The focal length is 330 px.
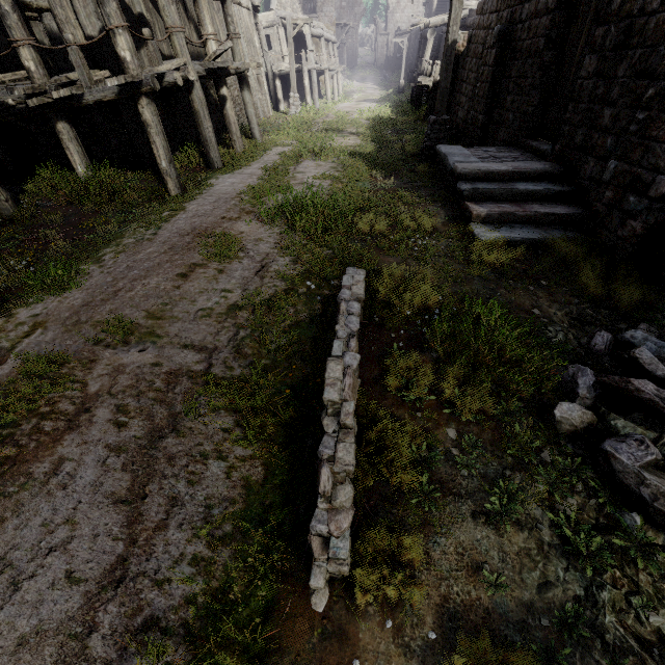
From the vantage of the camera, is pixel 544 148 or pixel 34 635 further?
pixel 544 148

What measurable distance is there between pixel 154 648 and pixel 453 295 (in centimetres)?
493

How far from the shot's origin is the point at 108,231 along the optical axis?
7.16 m

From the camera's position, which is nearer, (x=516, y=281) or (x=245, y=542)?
(x=245, y=542)

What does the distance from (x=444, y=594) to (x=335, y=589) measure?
82 centimetres

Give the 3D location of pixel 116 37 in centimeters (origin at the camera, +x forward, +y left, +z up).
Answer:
(718, 466, 636)

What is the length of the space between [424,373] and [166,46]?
14914 millimetres

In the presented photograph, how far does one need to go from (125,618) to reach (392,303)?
440cm

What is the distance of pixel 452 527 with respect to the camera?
9.31 feet

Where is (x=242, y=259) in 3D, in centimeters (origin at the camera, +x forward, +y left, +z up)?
(587, 159, 129)

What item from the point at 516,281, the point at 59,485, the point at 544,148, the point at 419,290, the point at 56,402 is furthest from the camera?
the point at 544,148

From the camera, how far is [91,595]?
236 centimetres

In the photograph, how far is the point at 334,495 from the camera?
2.41 m

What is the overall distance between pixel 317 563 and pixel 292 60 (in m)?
25.4

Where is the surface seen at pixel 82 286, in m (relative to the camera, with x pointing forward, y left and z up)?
(5.35, 4.02, 0.74)

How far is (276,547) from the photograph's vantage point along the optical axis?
2.66m

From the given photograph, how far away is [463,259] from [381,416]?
12.8ft

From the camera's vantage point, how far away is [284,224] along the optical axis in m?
6.84

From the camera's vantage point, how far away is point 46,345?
4309 millimetres

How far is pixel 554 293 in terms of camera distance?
5.22 metres

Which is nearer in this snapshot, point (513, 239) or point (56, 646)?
point (56, 646)

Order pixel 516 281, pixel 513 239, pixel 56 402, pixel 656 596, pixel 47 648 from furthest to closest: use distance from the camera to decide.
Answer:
pixel 513 239, pixel 516 281, pixel 56 402, pixel 656 596, pixel 47 648

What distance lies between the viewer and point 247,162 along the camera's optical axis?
34.9 feet
